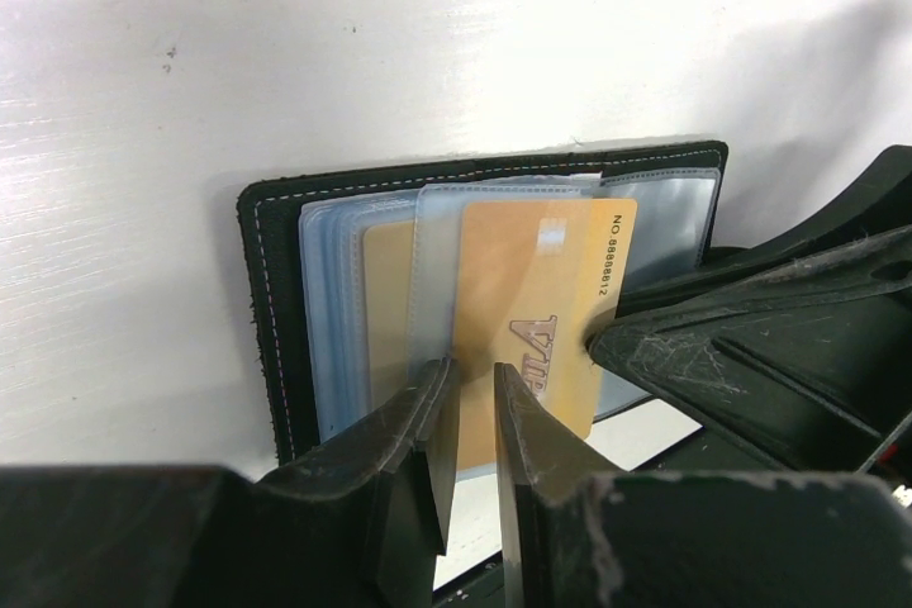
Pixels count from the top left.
1. Scanning the photo from its right edge to its left, does the centre come before or after the black card holder at [271, 199]?
Before
2. If one arm comes in from the left edge of the photo and another from the right, which arm is nearer to the black card holder at [271, 199], left or right?
Left
